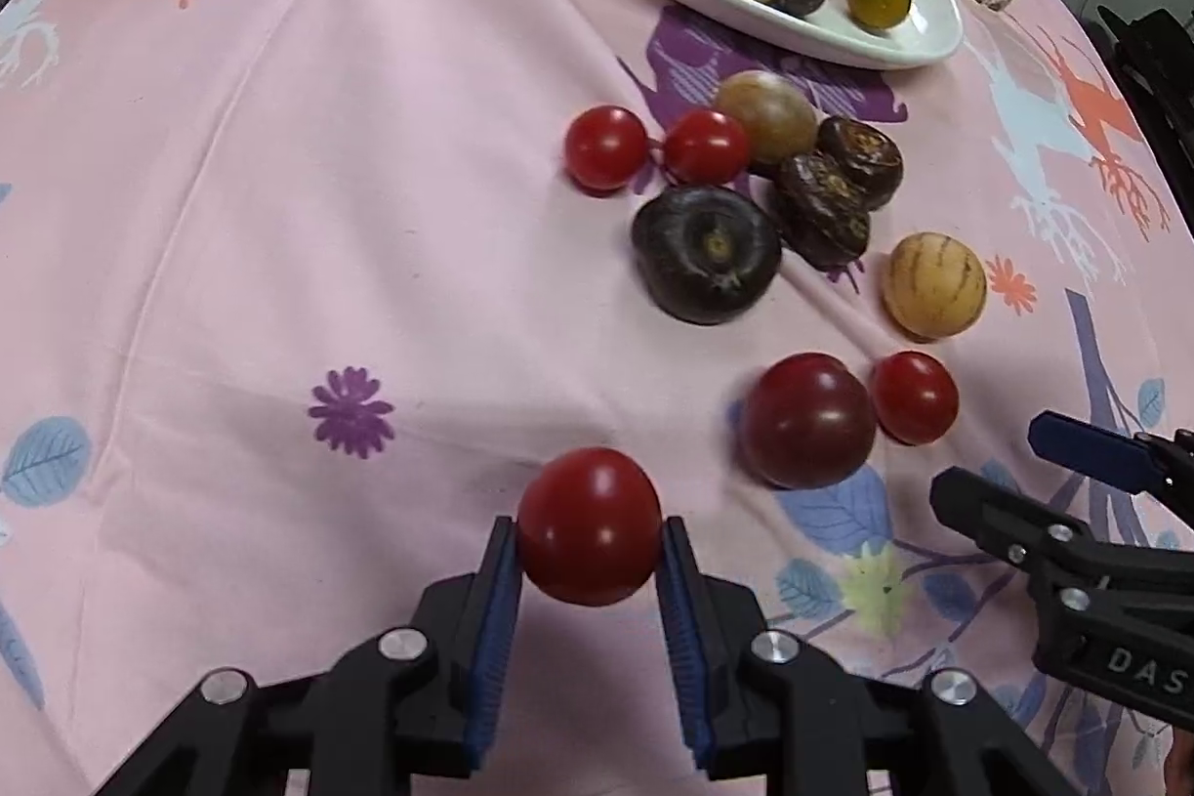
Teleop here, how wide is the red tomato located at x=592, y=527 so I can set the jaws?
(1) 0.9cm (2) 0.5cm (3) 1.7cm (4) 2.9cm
(4)
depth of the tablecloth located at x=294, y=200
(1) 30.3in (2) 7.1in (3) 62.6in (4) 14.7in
(2)
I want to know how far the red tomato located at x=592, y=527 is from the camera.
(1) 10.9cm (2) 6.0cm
(1)
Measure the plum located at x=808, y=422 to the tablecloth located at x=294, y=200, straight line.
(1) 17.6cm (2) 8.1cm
(1)
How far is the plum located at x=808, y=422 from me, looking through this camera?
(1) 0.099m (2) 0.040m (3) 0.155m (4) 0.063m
(3)
